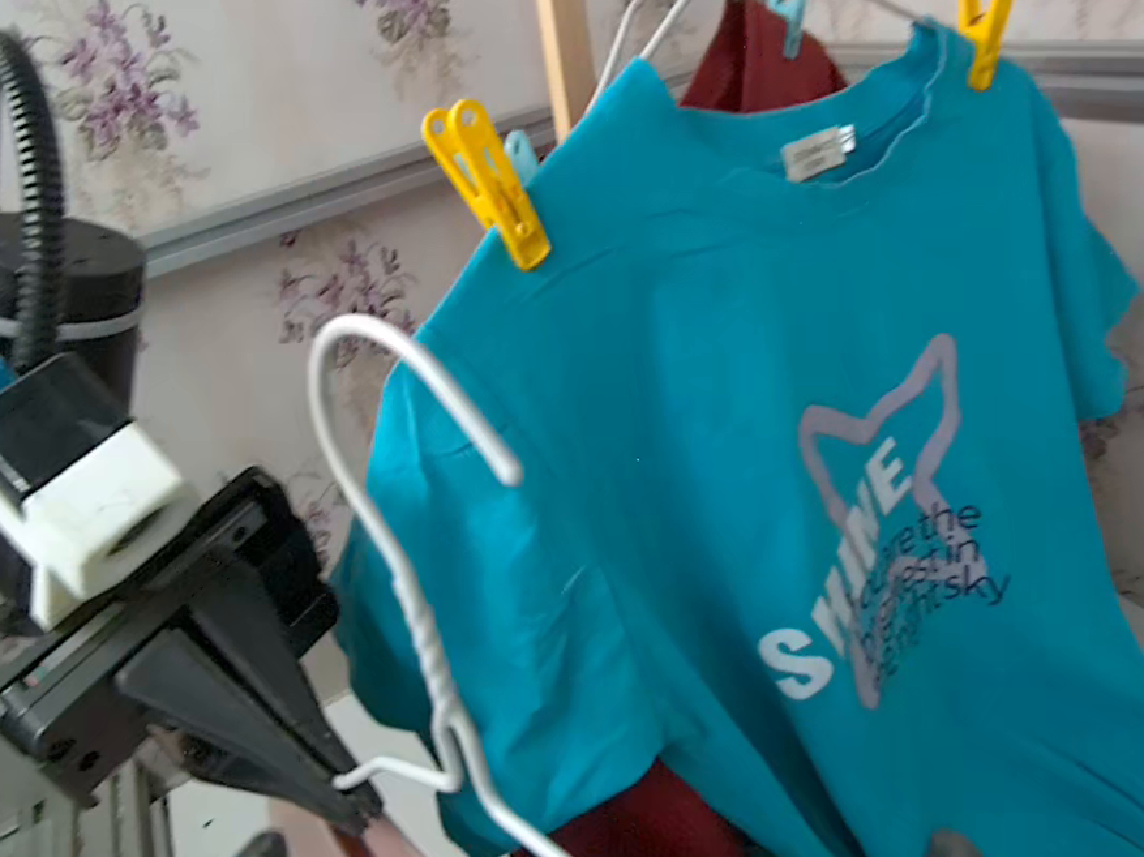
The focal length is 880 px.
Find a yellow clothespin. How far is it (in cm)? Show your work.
Location: (461, 137)
Edge pixels: (445, 109), (538, 264)
Apparent size = √((538 - 445)² + (264 - 109)²) = 181 px
Actual size ≈ 5.8 cm
Depth = focal length · actual size / apparent size = 880 · 5.8 / 181 = 28.2 cm
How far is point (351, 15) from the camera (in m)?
0.684
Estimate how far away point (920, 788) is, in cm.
43.4
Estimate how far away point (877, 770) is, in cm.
41.1
